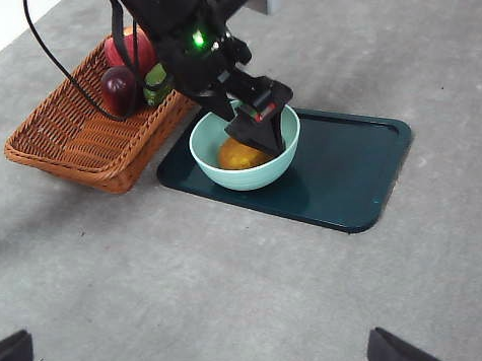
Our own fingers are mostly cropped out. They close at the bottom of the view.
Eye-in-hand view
Q1. Which way is the dark tray at pixel (x=337, y=184), left or right of the gripper jaws?
A1. right

Q2. distance left right from fingers to the orange-yellow fruit at pixel (x=235, y=154)?
A2. 0.039 m to the right

Q3. Gripper pointing at the mint-green bowl at pixel (x=208, y=136) with under 0.03 m of offset from its axis? Write 1 for yes and 0 for no.
A3. 1

